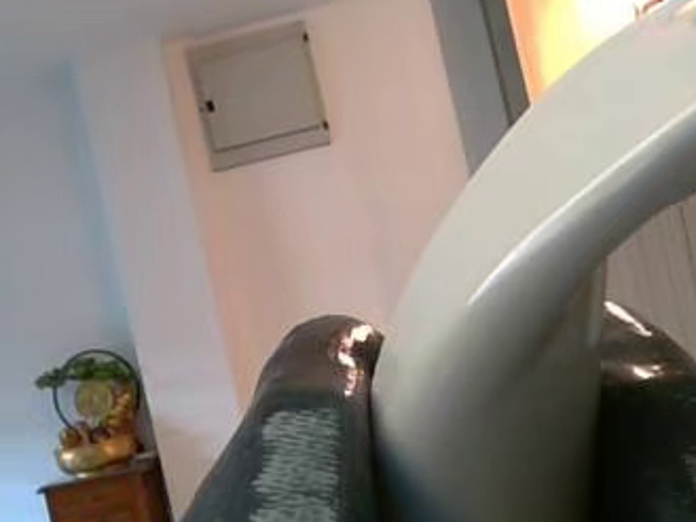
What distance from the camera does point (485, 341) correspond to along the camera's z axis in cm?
6.5

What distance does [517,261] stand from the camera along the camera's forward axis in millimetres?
63

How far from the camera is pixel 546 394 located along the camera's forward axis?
67mm

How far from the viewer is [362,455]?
0.07 metres
